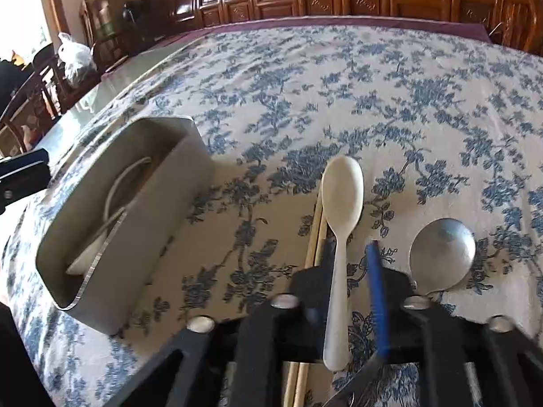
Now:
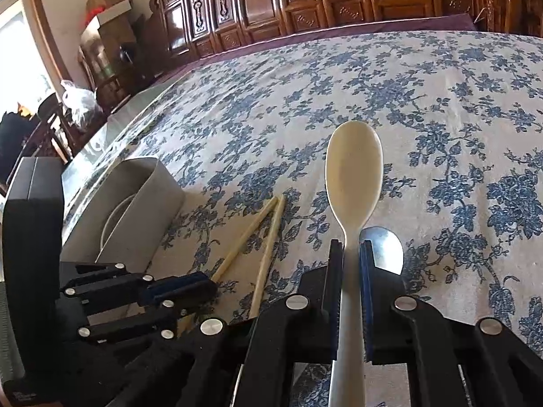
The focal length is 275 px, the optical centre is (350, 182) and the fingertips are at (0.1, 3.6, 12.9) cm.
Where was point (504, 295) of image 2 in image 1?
out of view
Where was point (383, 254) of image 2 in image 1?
[466, 244]
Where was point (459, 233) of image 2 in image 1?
[510, 231]
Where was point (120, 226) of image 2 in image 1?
[146, 192]
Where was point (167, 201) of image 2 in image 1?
[197, 169]
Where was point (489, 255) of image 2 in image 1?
[534, 253]
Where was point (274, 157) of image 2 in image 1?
[321, 137]
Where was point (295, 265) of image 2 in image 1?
[363, 249]
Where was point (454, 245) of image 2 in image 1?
[507, 241]
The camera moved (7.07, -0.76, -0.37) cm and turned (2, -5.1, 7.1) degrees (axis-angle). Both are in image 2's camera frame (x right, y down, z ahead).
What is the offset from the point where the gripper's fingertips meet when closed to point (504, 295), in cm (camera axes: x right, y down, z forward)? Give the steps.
Match in image 1: out of view, so can't triangulate
Depth ≈ 14.0 cm
Right of the camera ≈ 9.5 cm
Down from the camera ≈ 7.0 cm
Offset = (right, down, depth) - fingertips = (9.5, 7.0, 14.0) - (0.1, 3.6, 12.9) = (9.4, 3.4, 1.1) cm
If I closed now, would that point be between the fingertips? no
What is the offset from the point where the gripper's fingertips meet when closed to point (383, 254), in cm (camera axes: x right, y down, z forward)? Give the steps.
Match in image 1: (466, 244)
Lens distortion: large, but it has little effect on this depth
With the camera's turn undone = (466, 244) rotated by (-2, 5.1, -7.1) degrees = (505, 240)
Disparity in x = 505 - 383 = 122 px
Pixels from centre = 505 - 350 = 155 px
Depth = (focal length * move right - pixels from centre * move ahead) / disparity = (275 * 7.07 - 155 * (-0.37)) / 122 = (1944.25 - (-57.35)) / 122 = 2001.6 / 122 = 16.4 cm
Right of the camera ≈ 2.1 cm
Down from the camera ≈ 4.5 cm
Offset = (right, down, depth) - fingertips = (2.1, 4.5, 16.4) - (0.1, 3.6, 12.9) = (2.0, 0.9, 3.5) cm
If I closed now, would that point be between the fingertips? no
